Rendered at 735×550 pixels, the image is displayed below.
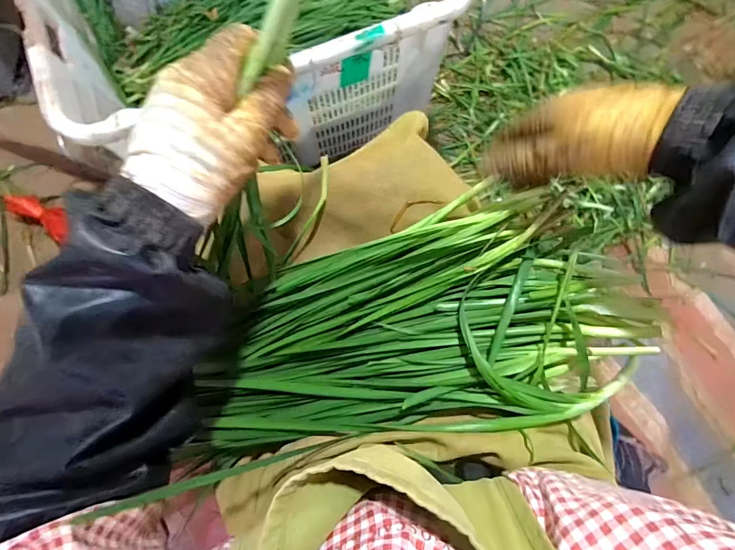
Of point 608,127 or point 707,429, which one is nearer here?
point 608,127

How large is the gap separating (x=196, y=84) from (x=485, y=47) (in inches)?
37.81

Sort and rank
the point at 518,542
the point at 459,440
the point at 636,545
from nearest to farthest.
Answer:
the point at 636,545, the point at 518,542, the point at 459,440

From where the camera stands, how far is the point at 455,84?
914 mm

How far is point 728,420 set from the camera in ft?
2.478

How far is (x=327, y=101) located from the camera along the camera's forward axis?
0.667 metres

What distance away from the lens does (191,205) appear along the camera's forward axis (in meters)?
0.203

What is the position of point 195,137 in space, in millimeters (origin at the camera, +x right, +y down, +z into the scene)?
(-91, -73, 197)

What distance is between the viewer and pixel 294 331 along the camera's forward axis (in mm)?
347

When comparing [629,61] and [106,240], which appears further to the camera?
[629,61]

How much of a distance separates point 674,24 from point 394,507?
130.1 centimetres

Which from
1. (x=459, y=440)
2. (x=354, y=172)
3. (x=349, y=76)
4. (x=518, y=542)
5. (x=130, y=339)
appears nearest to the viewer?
(x=518, y=542)

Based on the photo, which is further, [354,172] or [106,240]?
[354,172]

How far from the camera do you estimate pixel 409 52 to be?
24.65 inches

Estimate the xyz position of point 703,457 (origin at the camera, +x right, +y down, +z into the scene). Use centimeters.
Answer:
(68.7, 37.4, 75.8)

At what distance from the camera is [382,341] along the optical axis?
328mm

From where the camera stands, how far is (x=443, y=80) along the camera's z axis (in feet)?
3.017

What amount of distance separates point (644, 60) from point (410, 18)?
0.725 meters

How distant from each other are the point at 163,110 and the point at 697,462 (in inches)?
42.22

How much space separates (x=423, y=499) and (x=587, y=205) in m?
0.825

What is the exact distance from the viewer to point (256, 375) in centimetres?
33.8

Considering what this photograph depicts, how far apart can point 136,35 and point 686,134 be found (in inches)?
38.55

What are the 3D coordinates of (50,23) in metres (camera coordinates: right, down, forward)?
(-0.530, -0.421, 0.620)
